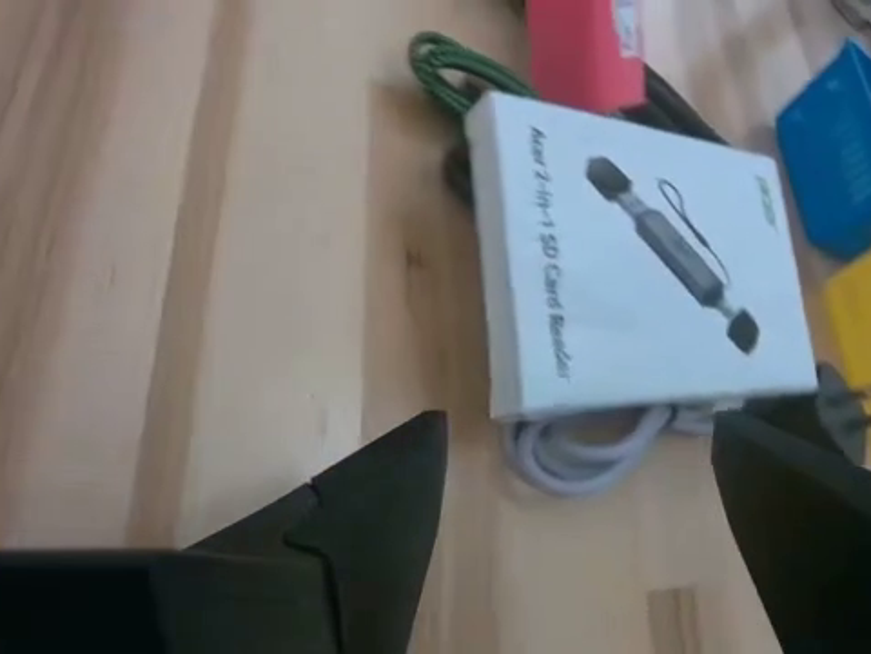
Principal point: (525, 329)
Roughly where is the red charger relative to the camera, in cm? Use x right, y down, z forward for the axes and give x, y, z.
2.0, -9.1, 19.9

